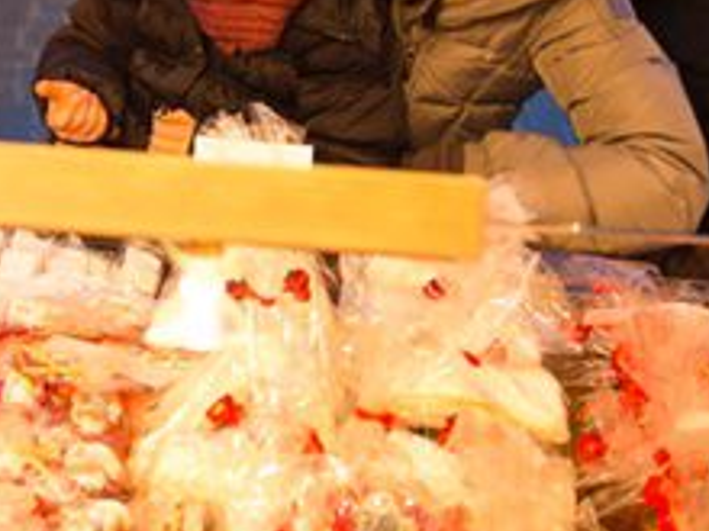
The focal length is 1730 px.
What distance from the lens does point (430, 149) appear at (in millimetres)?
2966

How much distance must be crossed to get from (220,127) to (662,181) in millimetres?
689

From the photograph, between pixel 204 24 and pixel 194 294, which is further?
pixel 204 24

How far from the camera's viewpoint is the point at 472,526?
210cm

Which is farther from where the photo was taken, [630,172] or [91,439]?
[630,172]

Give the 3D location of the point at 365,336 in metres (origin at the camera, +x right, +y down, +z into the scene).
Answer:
(0.01, 0.09, 2.32)

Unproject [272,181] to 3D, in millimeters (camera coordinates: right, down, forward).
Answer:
(-69, -70, 1442)

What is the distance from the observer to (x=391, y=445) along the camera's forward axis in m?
2.19

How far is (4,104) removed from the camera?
15.2ft

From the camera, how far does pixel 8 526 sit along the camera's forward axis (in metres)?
2.03

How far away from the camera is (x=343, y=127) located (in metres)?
2.94

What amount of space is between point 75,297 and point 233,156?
852 millimetres

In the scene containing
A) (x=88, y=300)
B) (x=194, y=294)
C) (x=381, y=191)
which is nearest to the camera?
(x=381, y=191)

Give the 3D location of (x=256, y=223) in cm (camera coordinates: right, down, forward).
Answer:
(-8, -3, 143)

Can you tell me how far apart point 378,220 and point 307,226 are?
0.20 feet

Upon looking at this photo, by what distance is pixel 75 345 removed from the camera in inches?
93.6

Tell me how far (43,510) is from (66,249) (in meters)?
0.58

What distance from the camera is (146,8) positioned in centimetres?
294

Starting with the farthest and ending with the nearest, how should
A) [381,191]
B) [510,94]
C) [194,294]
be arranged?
[510,94], [194,294], [381,191]

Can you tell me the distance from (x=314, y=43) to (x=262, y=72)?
99 millimetres

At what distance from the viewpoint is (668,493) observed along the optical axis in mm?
2213

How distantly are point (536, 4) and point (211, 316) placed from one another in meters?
1.08

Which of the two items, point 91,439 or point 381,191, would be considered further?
point 91,439
